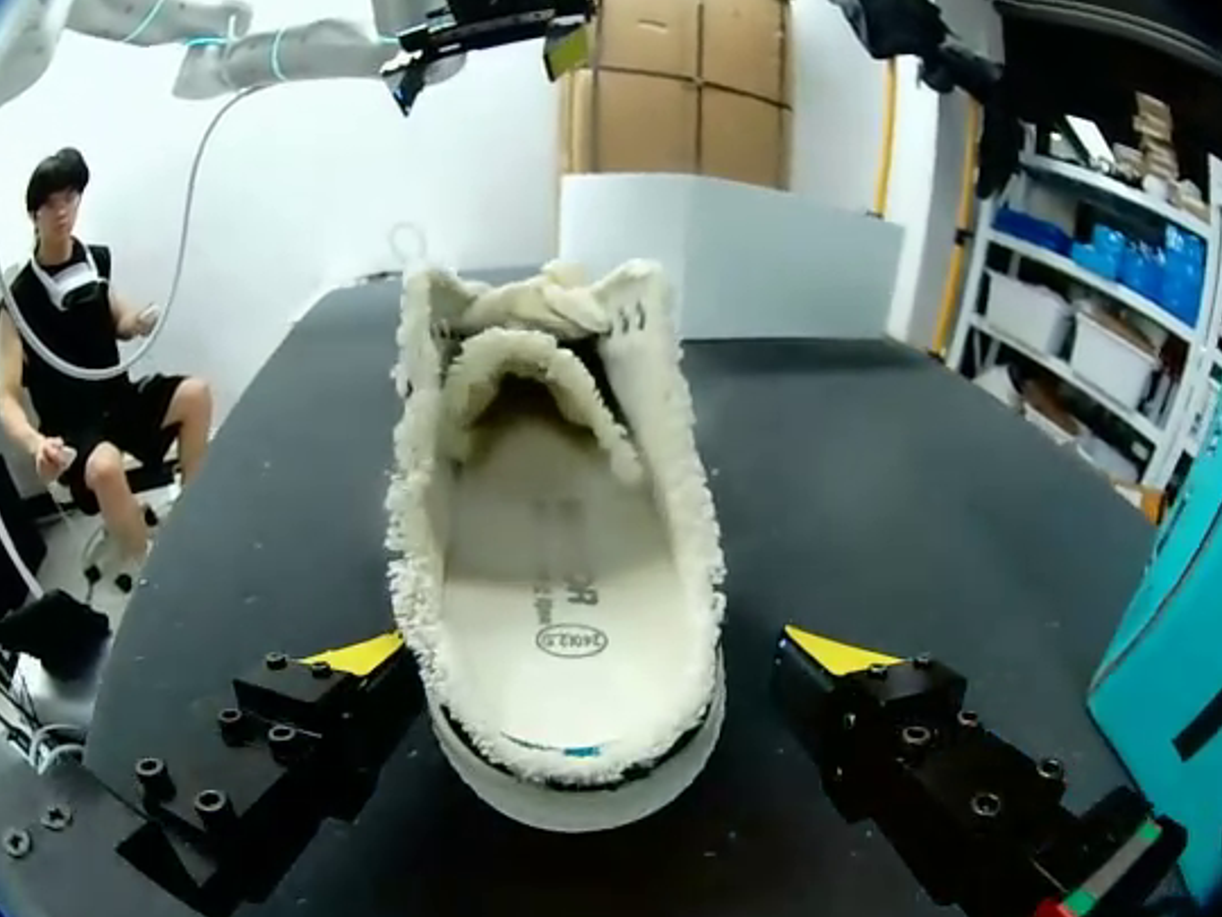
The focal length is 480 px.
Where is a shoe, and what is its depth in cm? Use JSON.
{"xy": [553, 544], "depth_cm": 13.6}
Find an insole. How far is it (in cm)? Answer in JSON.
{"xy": [564, 598], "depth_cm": 12.3}
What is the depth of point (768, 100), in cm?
123.2
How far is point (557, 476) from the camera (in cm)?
15.0
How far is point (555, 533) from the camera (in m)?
0.139
